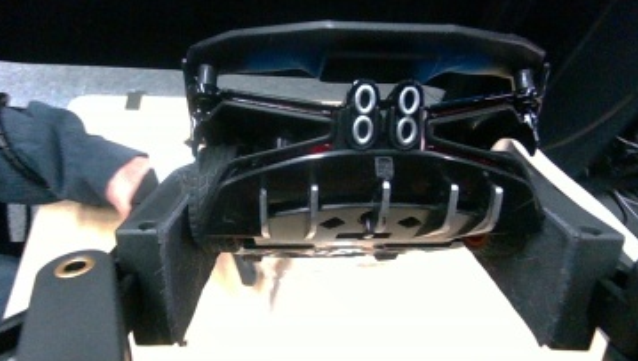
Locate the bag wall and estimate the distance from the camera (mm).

I don't see any bag wall in this image.

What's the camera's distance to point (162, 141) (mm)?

~519 mm

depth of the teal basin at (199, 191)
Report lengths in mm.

I can't spot any teal basin.

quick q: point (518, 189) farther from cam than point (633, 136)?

No

